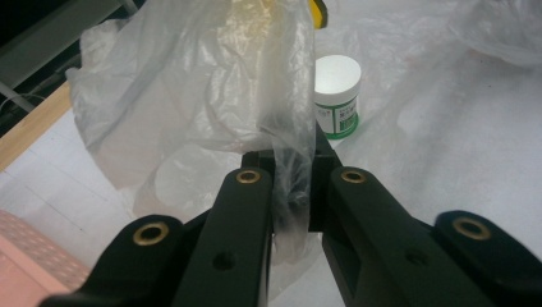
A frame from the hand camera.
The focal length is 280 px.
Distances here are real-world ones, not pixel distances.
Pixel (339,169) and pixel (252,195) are 2.9 cm apart.
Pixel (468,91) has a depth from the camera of 33.1 cm.
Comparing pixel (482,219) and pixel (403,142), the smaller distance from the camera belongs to pixel (482,219).
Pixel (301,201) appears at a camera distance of 9.0 cm.
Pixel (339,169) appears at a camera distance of 8.5 cm.
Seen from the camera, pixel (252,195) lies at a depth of 7.3 cm.
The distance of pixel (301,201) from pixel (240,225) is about 3.3 cm.
